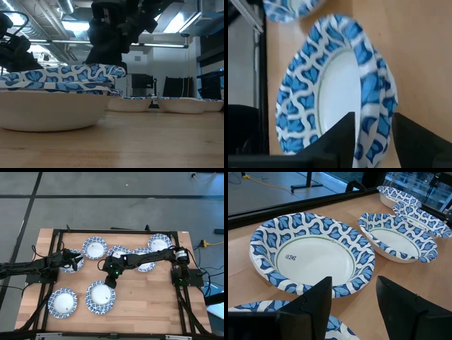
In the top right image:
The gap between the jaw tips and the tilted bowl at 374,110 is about 0.6 inches.
